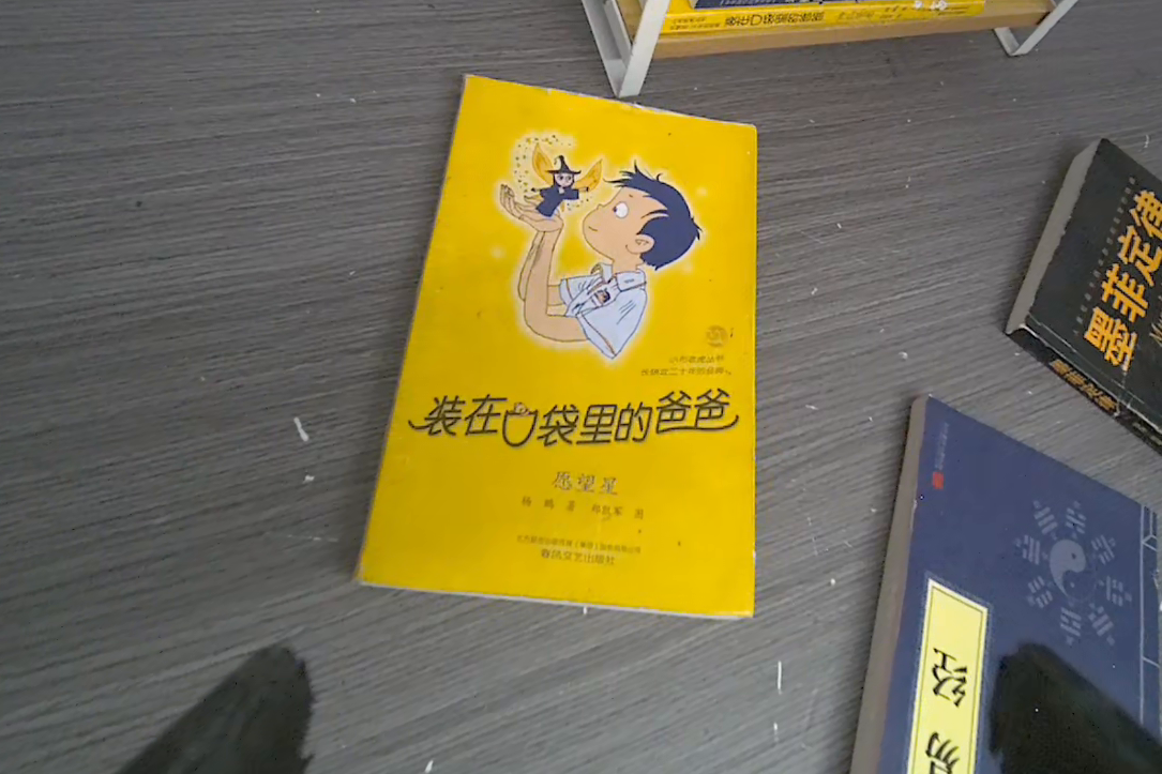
Which side of the yellow book at (x=570, y=357), left or right in the camera view, faces away from the navy book at (x=1026, y=556)?
A: right
B: left
B
From the viewpoint of someone standing in front of the camera but facing away from the lens, on which side, left or right, does the yellow book at (x=570, y=357) sit relative to the navy book at (x=1026, y=556)?
A: left
B: right
A
If the items were listed from top to bottom as they appear in the image, would the yellow book at (x=570, y=357) come before the navy book at (x=1026, y=556)?
A: yes
B: no
A
If you spun the picture half a turn, which of the navy book at (x=1026, y=556) or the yellow book at (x=570, y=357) would sit lower in the frame?
A: the navy book
B: the yellow book
B
